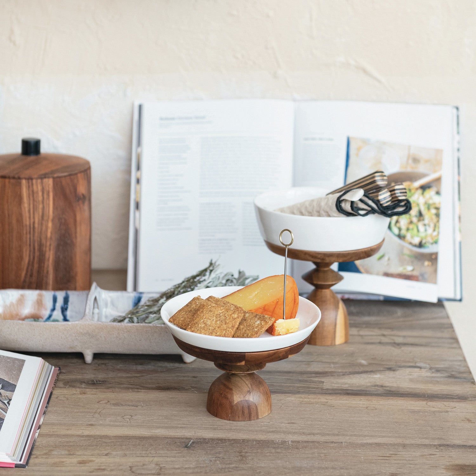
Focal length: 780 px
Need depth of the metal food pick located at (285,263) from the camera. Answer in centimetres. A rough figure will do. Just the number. 84
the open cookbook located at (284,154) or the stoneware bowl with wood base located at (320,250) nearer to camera stoneware bowl with wood base
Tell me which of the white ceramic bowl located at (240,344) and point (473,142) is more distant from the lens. point (473,142)
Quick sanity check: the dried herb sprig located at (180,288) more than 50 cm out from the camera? Yes.
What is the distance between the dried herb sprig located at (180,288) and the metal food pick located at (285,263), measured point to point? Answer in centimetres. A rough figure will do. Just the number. 20
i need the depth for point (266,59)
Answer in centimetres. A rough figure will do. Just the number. 113
